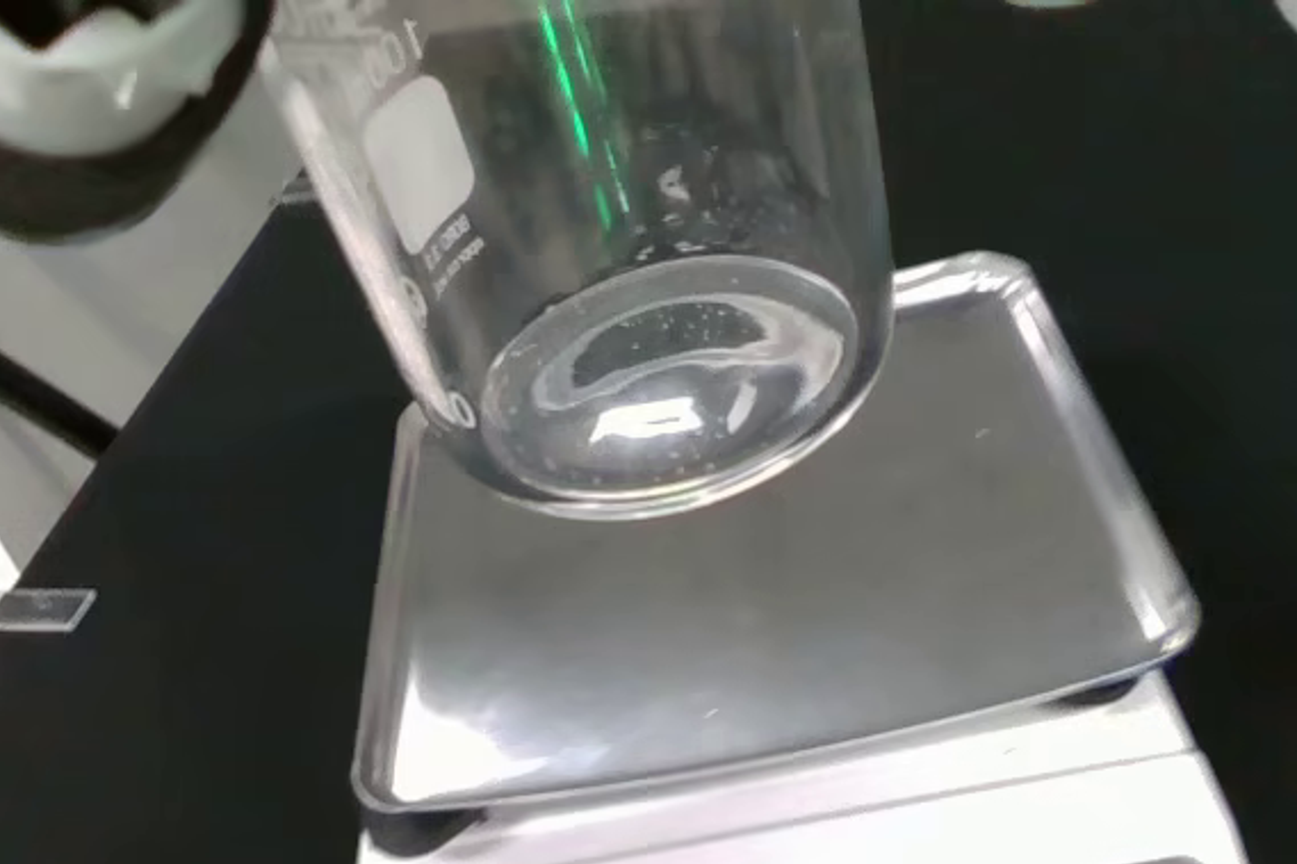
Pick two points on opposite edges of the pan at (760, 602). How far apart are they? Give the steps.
Physical span ≈ 18.9 cm
Edge pixels: (370, 653), (1116, 446)
Apparent span = sqrt((1116 - 370)^2 + (653 - 446)^2) = 774 px
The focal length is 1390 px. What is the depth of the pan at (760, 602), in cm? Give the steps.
Depth = focal length * physical span / apparent span = 1390 * 18.9 / 774 = 33.9 cm
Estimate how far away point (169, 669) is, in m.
0.461
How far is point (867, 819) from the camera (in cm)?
29.1
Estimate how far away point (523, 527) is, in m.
0.374
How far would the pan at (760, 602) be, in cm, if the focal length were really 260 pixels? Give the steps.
Depth = focal length * physical span / apparent span = 260 * 18.9 / 774 = 6.3 cm
